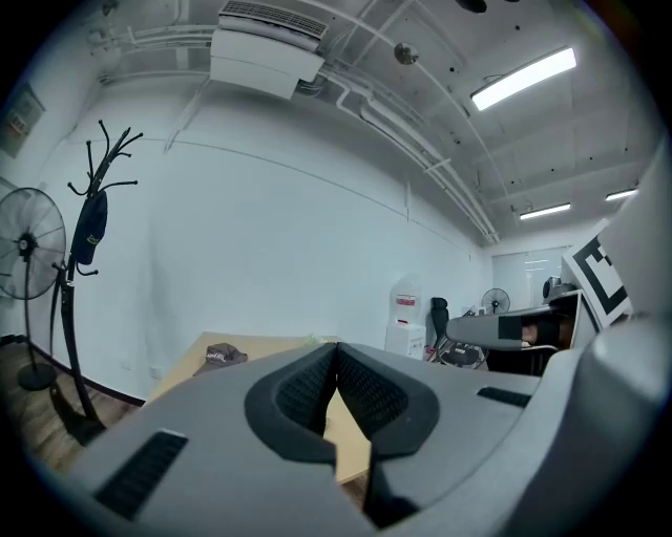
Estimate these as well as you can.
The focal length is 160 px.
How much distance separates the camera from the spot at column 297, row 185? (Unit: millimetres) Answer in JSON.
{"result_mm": 1391}
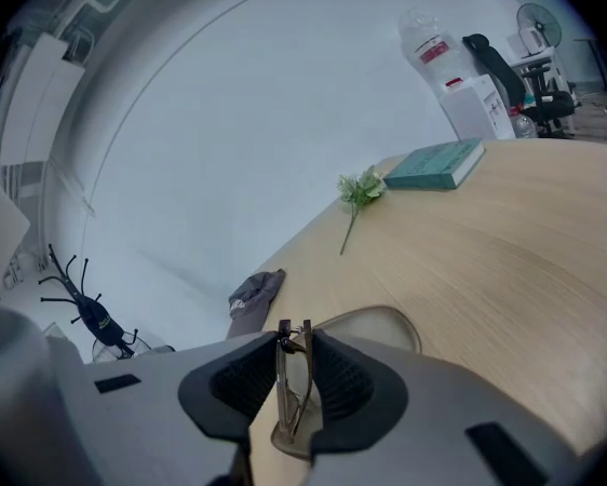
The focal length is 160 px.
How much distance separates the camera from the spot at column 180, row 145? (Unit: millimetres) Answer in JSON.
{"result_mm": 756}
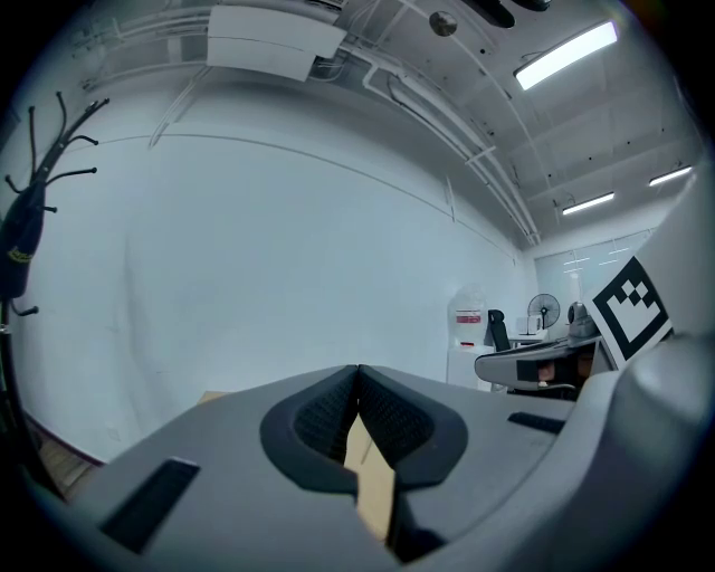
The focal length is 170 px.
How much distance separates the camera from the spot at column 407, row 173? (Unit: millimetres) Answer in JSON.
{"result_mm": 1565}
